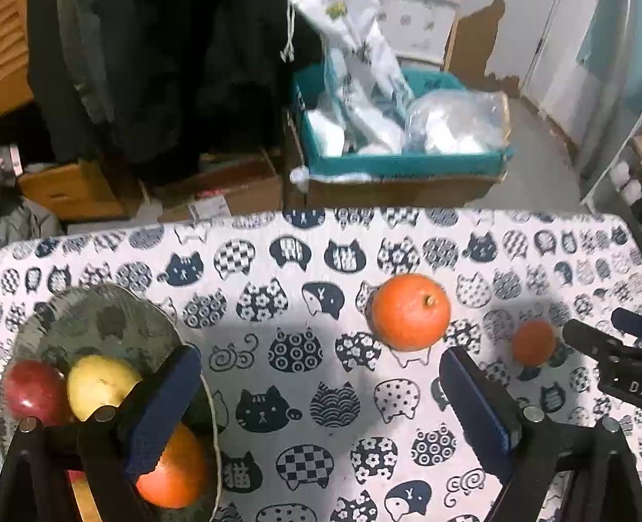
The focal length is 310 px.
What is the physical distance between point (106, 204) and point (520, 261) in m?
0.86

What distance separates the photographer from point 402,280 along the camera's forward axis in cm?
22.9

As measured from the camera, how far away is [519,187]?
3.134 ft

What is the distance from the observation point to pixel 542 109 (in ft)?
4.19

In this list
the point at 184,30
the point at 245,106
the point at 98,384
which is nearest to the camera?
the point at 98,384

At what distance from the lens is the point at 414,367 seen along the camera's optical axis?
241 millimetres

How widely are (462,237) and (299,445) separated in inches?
9.70

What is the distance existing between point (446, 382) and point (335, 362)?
0.436 feet

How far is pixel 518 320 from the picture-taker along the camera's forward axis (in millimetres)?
274

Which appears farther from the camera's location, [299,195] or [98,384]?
[299,195]

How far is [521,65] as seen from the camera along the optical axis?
1.22 m

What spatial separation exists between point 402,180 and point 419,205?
0.08 m

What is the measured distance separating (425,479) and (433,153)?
0.40m

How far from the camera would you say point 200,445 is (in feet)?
0.52

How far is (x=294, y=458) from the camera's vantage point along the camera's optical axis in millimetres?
182

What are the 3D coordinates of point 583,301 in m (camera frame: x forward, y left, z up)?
(0.288, -0.330, -0.051)

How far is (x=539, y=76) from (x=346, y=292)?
184.7cm

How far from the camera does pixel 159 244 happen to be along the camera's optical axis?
0.27 metres

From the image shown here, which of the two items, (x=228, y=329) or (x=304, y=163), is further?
(x=304, y=163)

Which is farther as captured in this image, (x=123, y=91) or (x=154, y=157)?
(x=154, y=157)

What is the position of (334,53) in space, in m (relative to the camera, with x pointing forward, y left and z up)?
(0.361, -0.019, 0.284)

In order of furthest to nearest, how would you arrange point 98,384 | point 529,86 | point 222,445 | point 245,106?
point 529,86, point 245,106, point 222,445, point 98,384

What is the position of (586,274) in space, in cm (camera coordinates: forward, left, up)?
(30.3, -35.2, -1.8)
